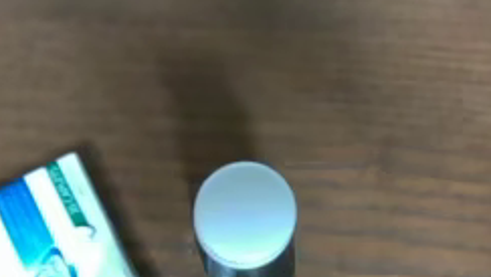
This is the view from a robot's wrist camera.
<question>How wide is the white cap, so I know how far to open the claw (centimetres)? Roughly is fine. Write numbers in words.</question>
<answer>three centimetres</answer>
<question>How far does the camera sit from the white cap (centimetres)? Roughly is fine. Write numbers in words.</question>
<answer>nineteen centimetres</answer>
